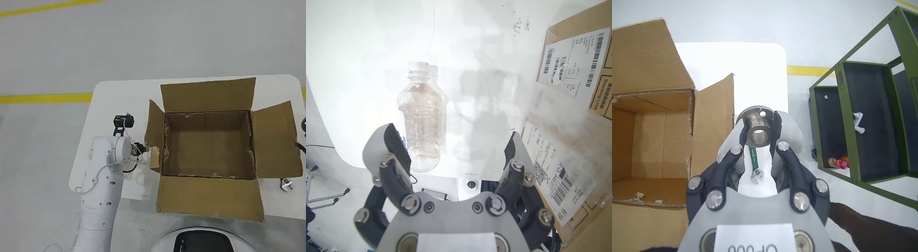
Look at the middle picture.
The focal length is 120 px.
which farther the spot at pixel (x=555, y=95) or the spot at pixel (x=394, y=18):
the spot at pixel (x=394, y=18)
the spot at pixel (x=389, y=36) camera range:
7 in
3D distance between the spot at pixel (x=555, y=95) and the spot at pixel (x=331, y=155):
70 in
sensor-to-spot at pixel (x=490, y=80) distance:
7 in
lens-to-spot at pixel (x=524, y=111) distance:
8 in
